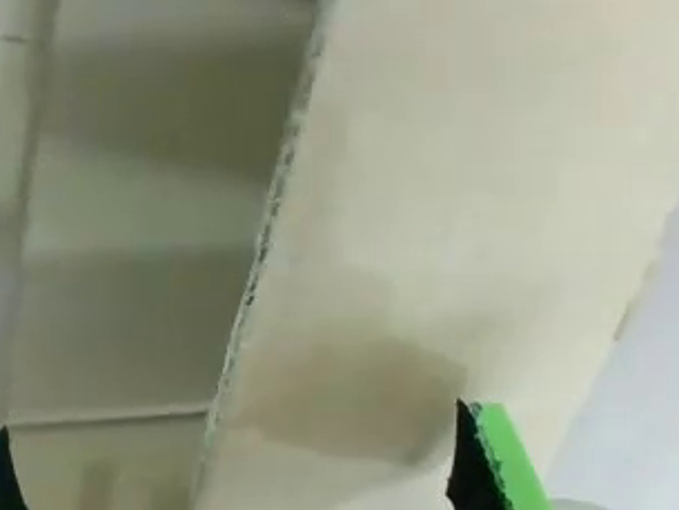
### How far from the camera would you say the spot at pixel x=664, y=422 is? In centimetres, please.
45.4 cm.

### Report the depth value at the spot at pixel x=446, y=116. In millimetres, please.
113 mm.

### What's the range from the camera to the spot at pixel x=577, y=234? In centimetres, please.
14.8 cm.

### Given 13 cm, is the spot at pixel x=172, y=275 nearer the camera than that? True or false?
False.

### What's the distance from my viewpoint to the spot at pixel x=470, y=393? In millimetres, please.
153 mm.

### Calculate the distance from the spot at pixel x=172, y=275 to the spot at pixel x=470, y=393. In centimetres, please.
11.8 cm.

